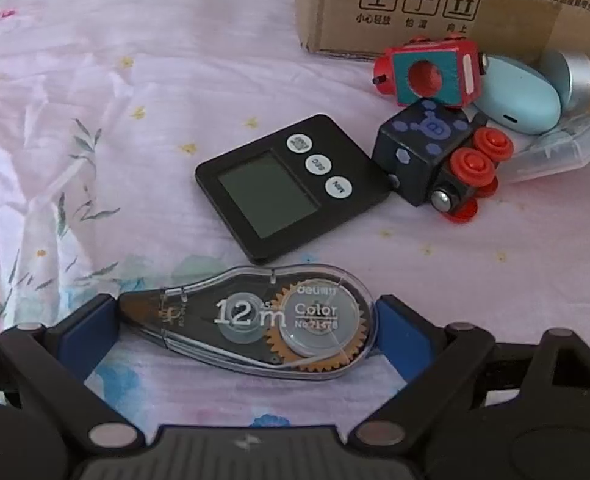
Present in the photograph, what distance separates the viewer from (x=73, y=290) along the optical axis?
0.494ft

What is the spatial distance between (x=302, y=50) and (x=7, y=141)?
16.5 centimetres

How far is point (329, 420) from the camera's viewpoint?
14.0 centimetres

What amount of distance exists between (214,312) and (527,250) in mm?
136

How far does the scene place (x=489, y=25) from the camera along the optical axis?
0.221 meters

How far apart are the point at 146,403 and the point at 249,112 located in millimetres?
138

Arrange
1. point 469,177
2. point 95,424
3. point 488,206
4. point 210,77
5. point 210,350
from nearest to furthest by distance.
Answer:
point 95,424 → point 210,350 → point 469,177 → point 488,206 → point 210,77

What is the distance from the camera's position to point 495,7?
0.690ft

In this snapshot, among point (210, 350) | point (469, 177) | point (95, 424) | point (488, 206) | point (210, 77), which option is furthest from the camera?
point (210, 77)

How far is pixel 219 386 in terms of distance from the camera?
14.1 cm

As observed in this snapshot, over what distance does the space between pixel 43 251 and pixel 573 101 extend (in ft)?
0.899

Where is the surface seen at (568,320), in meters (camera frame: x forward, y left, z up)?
(0.166, -0.117, -0.036)

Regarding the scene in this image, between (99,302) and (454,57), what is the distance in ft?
0.553

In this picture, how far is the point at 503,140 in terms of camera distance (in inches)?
6.92

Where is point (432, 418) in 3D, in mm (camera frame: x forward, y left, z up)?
(69, -23, -30)

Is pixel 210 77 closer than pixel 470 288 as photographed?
No

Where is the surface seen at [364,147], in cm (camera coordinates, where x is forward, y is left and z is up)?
(20.6, -3.3, 4.2)

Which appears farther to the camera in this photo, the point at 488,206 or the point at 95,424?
the point at 488,206

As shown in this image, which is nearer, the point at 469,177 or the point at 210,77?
the point at 469,177

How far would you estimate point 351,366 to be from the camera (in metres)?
0.139

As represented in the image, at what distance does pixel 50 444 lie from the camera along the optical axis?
5.5 cm

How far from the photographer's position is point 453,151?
0.577 ft

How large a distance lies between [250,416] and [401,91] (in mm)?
154
